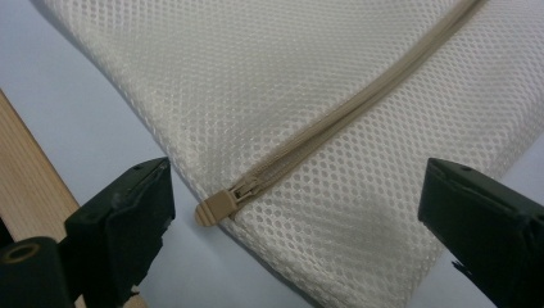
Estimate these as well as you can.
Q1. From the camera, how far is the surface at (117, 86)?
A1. Approximately 0.137 meters.

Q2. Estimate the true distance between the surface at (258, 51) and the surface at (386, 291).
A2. Straight line: 0.127 meters.

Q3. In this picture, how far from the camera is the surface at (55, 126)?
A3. Depth: 0.130 meters.

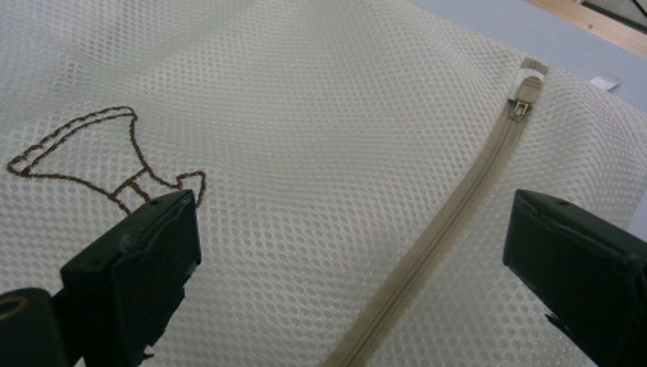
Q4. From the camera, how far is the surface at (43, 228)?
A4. Approximately 0.132 meters.

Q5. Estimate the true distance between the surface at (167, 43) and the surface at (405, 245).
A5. Straight line: 0.177 meters.

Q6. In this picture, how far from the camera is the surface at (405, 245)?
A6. Depth: 0.143 meters.

